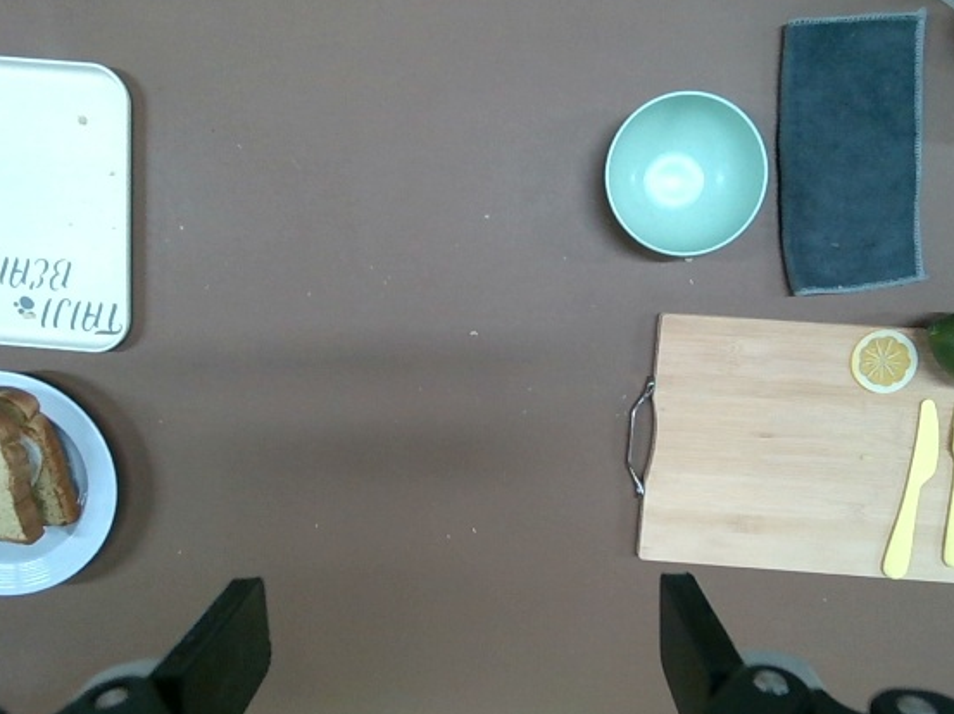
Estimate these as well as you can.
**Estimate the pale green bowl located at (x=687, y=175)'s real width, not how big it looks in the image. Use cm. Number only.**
13.2

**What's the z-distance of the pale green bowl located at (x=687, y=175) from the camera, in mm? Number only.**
587

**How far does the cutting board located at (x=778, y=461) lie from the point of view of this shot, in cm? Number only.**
62.1

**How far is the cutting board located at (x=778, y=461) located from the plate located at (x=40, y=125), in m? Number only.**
0.761

